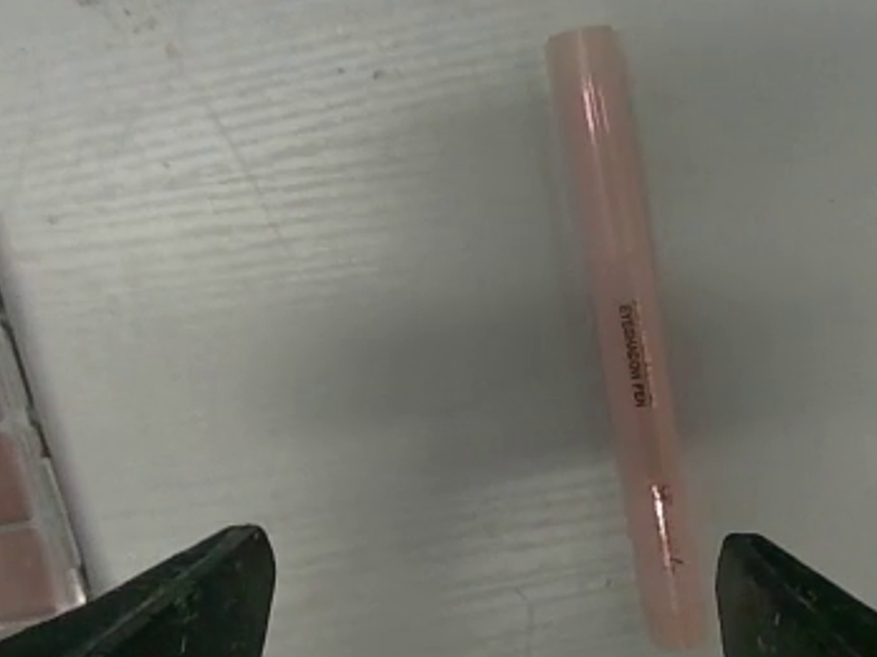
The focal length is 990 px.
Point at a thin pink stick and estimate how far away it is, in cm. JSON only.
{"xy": [582, 59], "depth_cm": 19.1}
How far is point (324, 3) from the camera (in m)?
0.187
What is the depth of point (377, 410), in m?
0.208
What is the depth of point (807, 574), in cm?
12.1
